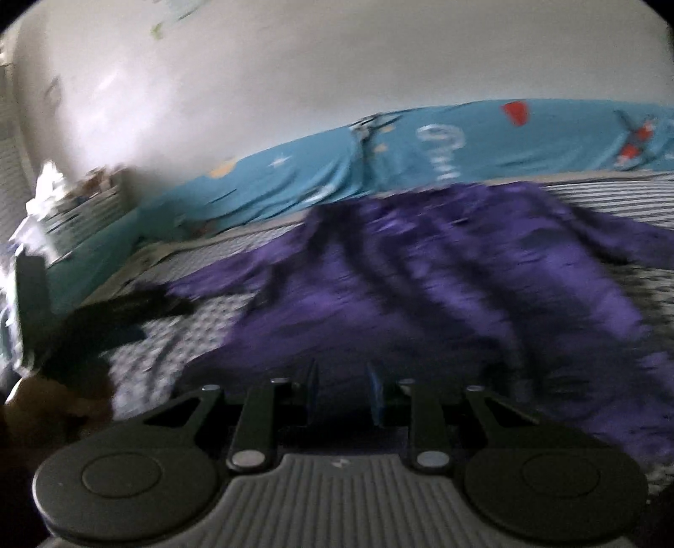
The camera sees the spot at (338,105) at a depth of 64 cm.
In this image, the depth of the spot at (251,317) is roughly 37 cm.
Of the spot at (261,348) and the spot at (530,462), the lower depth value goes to the spot at (530,462).
